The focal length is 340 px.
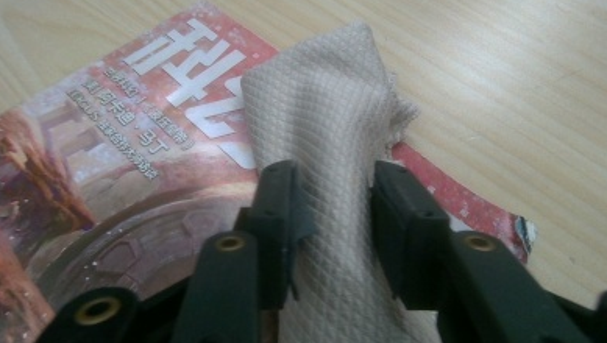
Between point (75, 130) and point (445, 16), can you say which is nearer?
point (75, 130)

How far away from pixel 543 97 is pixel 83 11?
0.236 metres

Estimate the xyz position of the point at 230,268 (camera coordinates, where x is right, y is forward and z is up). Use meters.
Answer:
(-0.013, 0.060, -0.017)

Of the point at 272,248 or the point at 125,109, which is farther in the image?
the point at 125,109

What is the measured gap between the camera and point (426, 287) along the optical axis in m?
0.073

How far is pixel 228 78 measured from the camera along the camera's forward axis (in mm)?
147

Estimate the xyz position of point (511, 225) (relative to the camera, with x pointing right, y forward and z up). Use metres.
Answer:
(0.080, 0.130, -0.021)

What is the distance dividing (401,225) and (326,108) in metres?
0.043

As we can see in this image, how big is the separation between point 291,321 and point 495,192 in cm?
10.5

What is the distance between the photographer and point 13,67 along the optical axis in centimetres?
15.2

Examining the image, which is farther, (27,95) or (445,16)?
(445,16)

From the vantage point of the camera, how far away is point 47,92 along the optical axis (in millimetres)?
141

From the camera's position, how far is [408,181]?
0.087 m

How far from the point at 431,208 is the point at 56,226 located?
12.0 cm

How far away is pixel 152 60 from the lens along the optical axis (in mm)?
150

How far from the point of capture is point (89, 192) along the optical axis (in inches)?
4.75

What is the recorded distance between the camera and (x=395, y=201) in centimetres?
7.9

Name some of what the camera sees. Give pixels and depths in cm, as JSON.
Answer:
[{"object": "beige waffle-weave cloth", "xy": [331, 111], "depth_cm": 9.9}]
